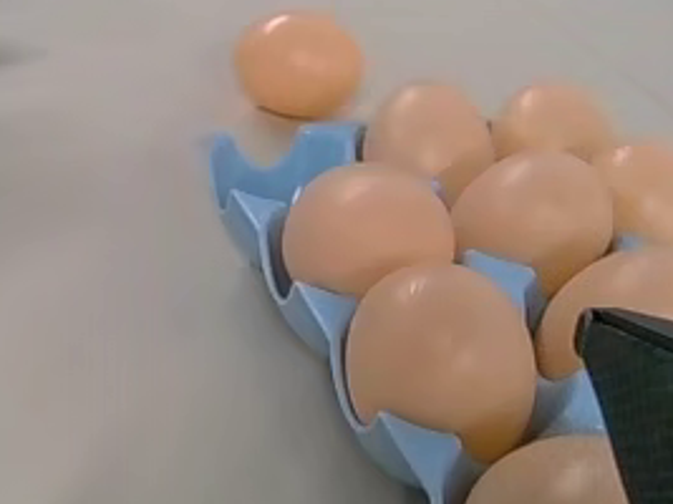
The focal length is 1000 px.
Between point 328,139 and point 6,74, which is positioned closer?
point 328,139

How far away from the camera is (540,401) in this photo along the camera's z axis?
22.8cm

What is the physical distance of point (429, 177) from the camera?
302mm

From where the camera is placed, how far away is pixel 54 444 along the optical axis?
22.6 centimetres

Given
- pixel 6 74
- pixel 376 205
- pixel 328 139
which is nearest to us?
pixel 376 205

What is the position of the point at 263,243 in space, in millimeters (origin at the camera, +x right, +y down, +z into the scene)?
(-19, -3, 261)

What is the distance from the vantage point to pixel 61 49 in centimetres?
41.8

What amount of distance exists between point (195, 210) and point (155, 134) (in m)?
0.057

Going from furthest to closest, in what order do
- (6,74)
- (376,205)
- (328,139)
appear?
(6,74)
(328,139)
(376,205)

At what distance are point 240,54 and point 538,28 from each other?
0.207 meters

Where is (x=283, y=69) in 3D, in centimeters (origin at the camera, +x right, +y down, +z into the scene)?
(-2.1, -7.0, 38.0)

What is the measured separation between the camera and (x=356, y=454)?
244mm

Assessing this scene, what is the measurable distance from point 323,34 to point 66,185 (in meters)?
0.121

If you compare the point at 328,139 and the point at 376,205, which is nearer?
the point at 376,205

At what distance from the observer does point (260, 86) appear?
38.5 cm

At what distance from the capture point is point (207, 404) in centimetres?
24.9

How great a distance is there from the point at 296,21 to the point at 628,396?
31.0 centimetres

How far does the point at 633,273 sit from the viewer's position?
0.803 feet

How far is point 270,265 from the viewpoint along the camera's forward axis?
262mm

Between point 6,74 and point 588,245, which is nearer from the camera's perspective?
point 588,245

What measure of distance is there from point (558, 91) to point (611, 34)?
0.232 metres

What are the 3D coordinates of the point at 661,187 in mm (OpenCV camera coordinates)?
(91, -18, 297)

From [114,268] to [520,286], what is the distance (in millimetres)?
115
